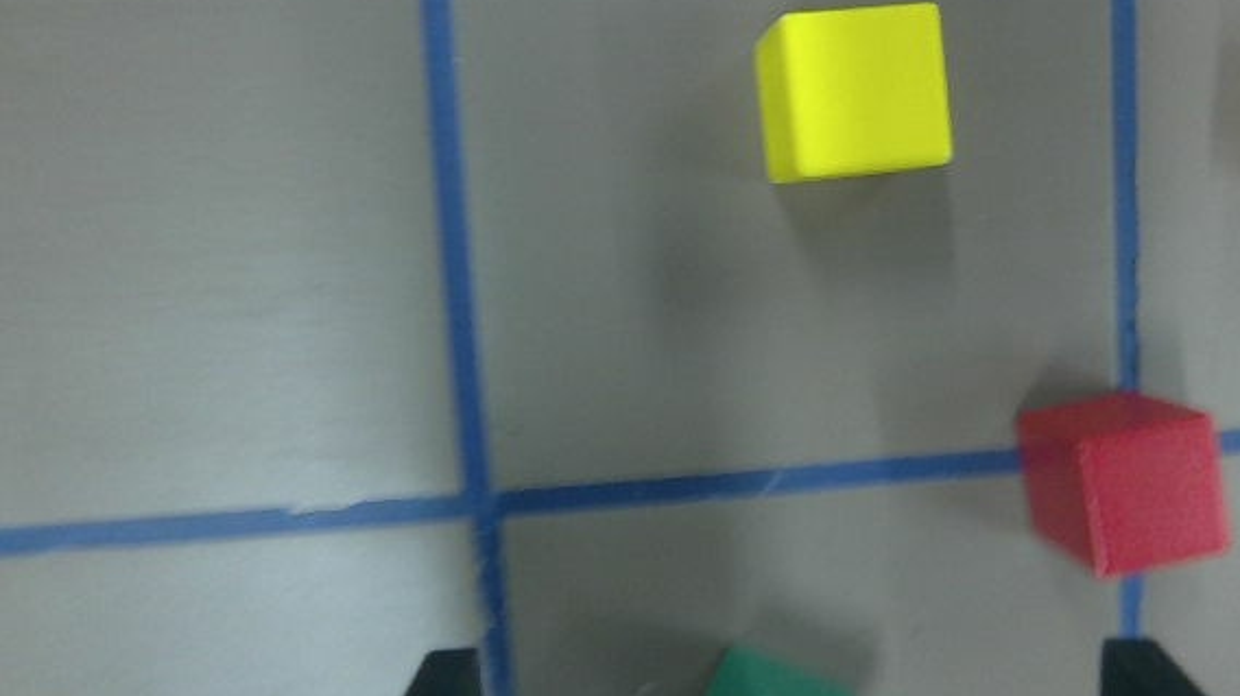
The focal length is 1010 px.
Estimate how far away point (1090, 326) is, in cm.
41.3
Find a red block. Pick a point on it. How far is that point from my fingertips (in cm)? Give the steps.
Where the fingertips would meet: at (782, 665), depth: about 16.0 cm
Red block: at (1123, 472), depth: about 35.9 cm
Ahead = object depth - fingertip depth = 35.9 - 16.0 = 19.9 cm
Right of the fingertips: about 13.6 cm
Down from the fingertips: about 0.3 cm
Straight-line distance = sqrt(ahead^2 + right^2 + down^2) = sqrt(19.9^2 + 13.6^2 + 0.3^2) = 24.1 cm
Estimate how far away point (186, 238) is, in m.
0.387
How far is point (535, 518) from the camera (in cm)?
40.4
